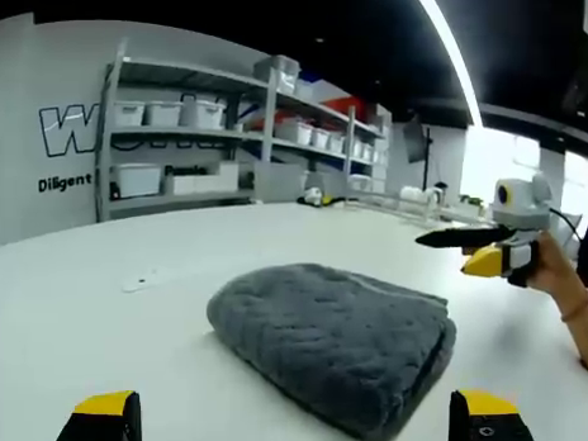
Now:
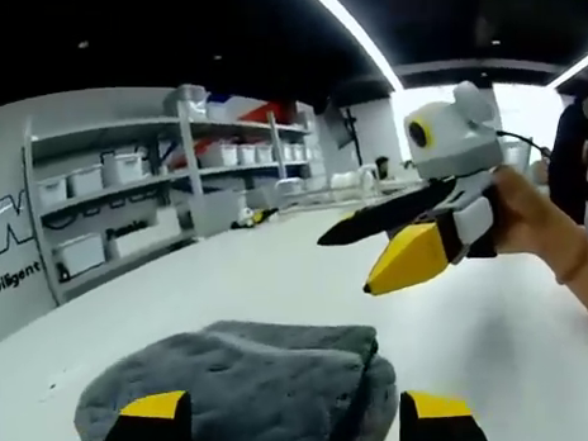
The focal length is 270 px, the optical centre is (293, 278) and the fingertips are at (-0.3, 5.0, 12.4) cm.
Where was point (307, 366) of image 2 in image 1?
[411, 306]
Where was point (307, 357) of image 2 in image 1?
[413, 300]
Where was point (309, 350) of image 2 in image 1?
[413, 297]
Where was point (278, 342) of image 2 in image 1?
[385, 289]
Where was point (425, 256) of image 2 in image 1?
[493, 264]
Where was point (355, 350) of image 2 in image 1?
[439, 306]
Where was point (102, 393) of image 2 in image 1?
[254, 285]
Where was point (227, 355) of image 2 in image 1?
[356, 287]
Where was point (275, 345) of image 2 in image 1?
[384, 290]
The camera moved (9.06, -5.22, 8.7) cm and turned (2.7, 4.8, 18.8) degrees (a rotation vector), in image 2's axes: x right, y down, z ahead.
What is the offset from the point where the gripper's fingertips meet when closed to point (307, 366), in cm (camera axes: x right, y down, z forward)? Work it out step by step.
Same point in image 1: (411, 306)
Lens distortion: too large to triangulate
Depth by eye ≈ 15.6 cm
Right of the camera ≈ 0.9 cm
Down from the camera ≈ 5.3 cm
Offset = (right, down, depth) − fingertips = (0.9, 5.3, 15.6) − (-0.3, 5.0, 12.4) = (1.2, 0.3, 3.2) cm
Is that point where the fingertips would close? no
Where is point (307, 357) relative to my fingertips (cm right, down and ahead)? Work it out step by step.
Same point in image 1: (413, 300)
Lens distortion: too large to triangulate
Depth by eye ≈ 16.3 cm
Right of the camera ≈ 0.9 cm
Down from the camera ≈ 5.0 cm
Offset = (right, down, depth) − fingertips = (0.9, 5.0, 16.3) − (-0.3, 5.0, 12.4) = (1.2, 0.0, 3.9) cm
Is that point where the fingertips would close? no
